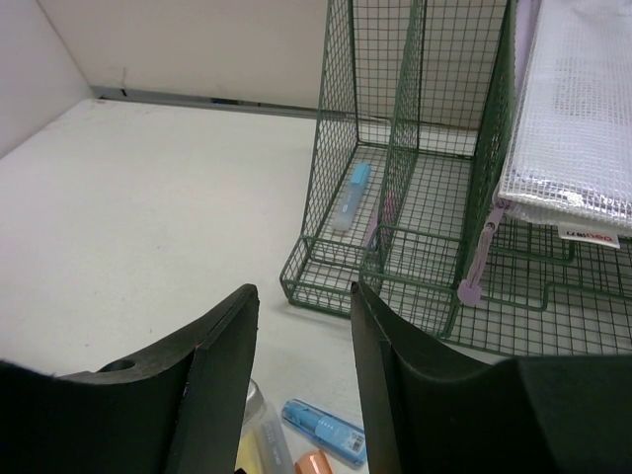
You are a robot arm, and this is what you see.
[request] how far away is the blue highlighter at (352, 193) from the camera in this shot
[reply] About 51.7 centimeters.
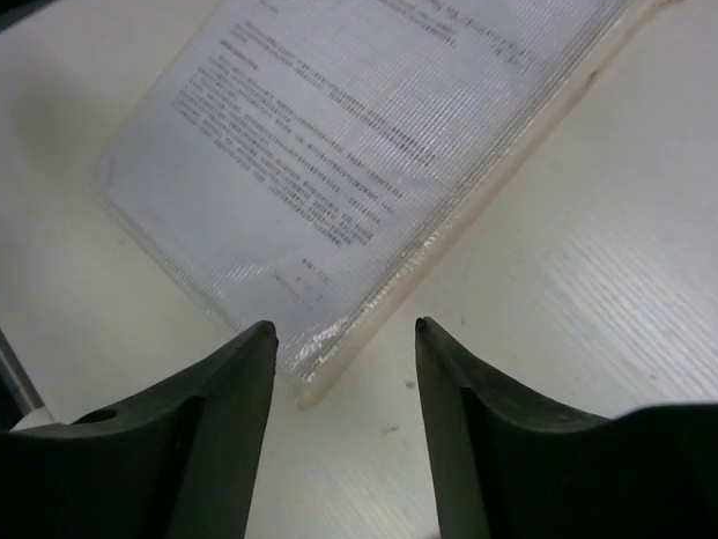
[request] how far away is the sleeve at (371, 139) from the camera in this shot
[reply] About 28.0 centimeters.
